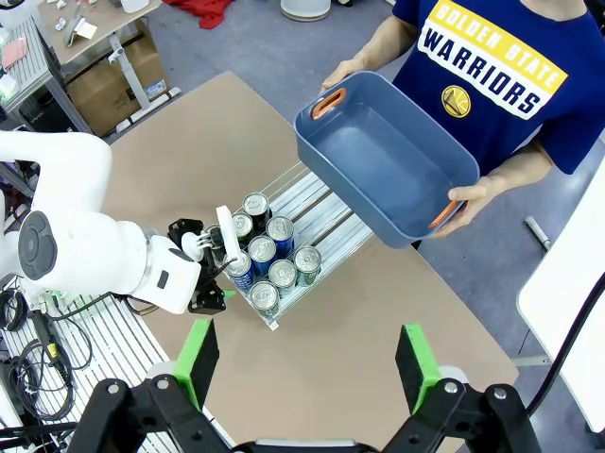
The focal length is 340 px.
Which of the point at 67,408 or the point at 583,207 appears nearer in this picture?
the point at 67,408

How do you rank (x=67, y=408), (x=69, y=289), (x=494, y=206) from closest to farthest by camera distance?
(x=69, y=289) < (x=67, y=408) < (x=494, y=206)

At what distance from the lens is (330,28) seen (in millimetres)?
2255

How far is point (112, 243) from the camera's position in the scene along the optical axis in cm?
30.9

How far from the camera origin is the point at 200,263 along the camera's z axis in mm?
419

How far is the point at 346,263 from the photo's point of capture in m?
0.764

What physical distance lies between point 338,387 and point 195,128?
2.463 feet

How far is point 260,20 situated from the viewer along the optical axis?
2.261 metres

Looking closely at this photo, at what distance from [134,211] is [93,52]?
163.5 cm

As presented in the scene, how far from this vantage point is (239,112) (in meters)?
0.899

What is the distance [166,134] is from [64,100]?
43.75 inches

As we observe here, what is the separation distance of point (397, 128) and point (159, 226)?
58.5 cm

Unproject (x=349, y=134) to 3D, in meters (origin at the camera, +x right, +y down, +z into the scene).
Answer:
(0.094, -0.201, 0.640)

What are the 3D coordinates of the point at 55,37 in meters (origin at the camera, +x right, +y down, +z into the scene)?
(-1.319, -1.077, 1.244)

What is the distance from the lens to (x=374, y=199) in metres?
0.600

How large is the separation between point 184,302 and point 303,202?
481 millimetres

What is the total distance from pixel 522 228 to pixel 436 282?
1.457 meters

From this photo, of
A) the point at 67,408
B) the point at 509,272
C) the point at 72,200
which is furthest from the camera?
the point at 509,272

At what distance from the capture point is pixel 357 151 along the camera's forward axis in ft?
2.064

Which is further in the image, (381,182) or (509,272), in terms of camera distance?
(509,272)

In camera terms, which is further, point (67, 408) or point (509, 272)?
point (509, 272)

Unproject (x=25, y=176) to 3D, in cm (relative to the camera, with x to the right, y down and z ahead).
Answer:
(-167.1, -37.2, 155.3)

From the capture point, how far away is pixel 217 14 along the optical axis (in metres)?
2.233
